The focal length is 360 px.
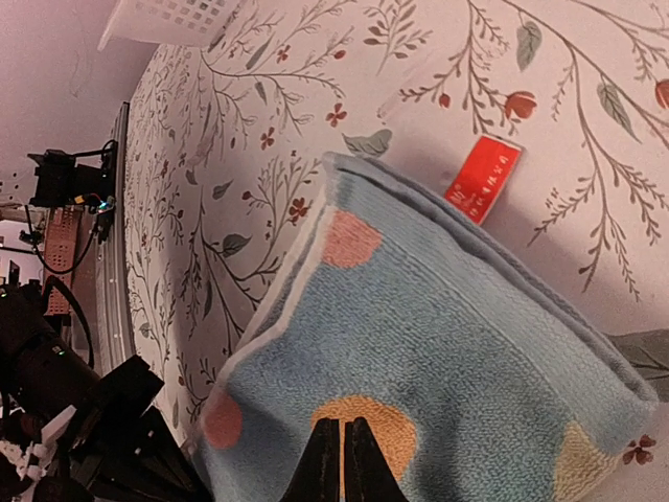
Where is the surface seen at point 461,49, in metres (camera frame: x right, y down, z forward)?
(0.050, -0.080, 0.122)

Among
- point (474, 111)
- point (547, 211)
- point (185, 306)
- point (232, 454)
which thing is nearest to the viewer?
point (547, 211)

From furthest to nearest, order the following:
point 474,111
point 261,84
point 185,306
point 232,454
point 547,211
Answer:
point 185,306 > point 261,84 > point 232,454 > point 474,111 > point 547,211

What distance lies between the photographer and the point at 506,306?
0.088m

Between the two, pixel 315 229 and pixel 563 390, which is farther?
pixel 315 229

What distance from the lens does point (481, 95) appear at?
0.115 meters

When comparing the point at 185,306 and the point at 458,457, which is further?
the point at 185,306

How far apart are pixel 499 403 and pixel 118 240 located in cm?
48.6

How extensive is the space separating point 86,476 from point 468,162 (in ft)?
0.787

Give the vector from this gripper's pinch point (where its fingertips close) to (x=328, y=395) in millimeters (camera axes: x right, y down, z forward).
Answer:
(-4, 3, 34)

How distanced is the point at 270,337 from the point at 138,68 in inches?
26.78

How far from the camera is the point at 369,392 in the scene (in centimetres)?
11.6

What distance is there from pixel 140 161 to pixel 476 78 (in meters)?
0.414

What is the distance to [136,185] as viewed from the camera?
39.0 cm

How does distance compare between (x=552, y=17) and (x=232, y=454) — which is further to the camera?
(x=232, y=454)

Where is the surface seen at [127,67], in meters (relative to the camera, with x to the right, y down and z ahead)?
(-0.410, -0.354, 0.554)

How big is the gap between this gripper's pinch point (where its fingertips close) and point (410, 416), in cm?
2.5

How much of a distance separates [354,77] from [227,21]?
0.718 feet

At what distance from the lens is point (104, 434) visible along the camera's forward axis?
15.1cm

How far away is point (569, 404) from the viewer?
0.071m

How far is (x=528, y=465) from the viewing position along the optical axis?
0.244ft

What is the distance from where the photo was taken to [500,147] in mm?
107

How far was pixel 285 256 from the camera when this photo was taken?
15.7 cm

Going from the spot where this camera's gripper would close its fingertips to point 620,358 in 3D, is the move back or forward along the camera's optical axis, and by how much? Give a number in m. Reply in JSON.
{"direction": "back", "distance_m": 0.023}

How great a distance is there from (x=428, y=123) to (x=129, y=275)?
36.5cm

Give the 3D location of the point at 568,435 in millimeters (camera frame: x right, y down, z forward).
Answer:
(60, 48, 70)

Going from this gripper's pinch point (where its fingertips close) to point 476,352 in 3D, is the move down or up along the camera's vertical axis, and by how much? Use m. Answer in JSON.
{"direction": "up", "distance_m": 0.023}
